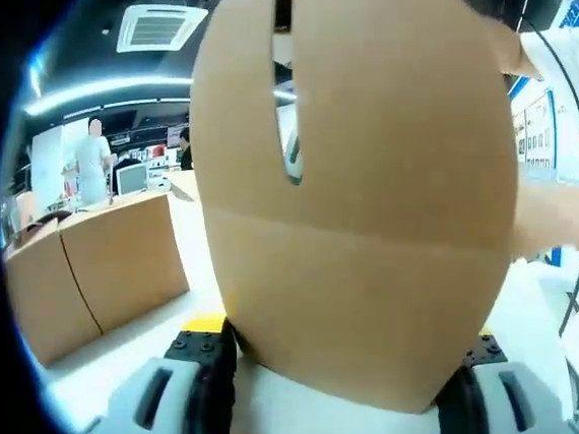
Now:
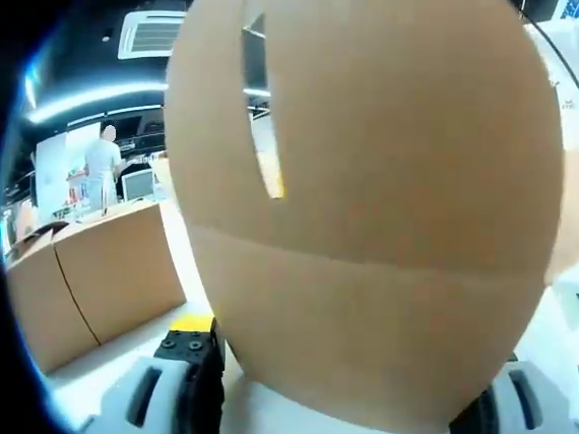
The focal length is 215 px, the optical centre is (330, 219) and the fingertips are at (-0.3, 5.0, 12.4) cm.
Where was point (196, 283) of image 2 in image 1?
[204, 268]
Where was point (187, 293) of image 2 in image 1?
[190, 282]
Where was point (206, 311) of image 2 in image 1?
[216, 307]
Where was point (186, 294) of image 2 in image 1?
[189, 283]
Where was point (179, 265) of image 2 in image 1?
[182, 255]
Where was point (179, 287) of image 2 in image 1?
[183, 276]
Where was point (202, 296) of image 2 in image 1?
[211, 280]
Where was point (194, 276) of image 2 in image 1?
[202, 263]
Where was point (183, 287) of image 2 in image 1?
[186, 276]
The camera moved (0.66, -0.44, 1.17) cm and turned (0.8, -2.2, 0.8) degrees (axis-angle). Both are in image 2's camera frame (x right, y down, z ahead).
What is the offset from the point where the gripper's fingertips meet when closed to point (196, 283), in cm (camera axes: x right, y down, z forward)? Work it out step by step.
In image 1: (204, 268)
Lens distortion: too large to triangulate
Depth by eye ≈ 16.7 cm
Right of the camera ≈ -12.6 cm
Down from the camera ≈ 6.0 cm
Offset = (right, down, depth) − fingertips = (-12.6, 6.0, 16.7) − (-0.3, 5.0, 12.4) = (-12.3, 1.0, 4.3) cm
Between the fingers? no
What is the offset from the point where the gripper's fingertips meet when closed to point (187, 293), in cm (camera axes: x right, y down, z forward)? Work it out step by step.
In image 1: (190, 282)
Lens distortion: too large to triangulate
Depth by eye ≈ 15.0 cm
Right of the camera ≈ -12.6 cm
Down from the camera ≈ 6.5 cm
Offset = (right, down, depth) − fingertips = (-12.6, 6.5, 15.0) − (-0.3, 5.0, 12.4) = (-12.3, 1.5, 2.6) cm
Between the fingers? no
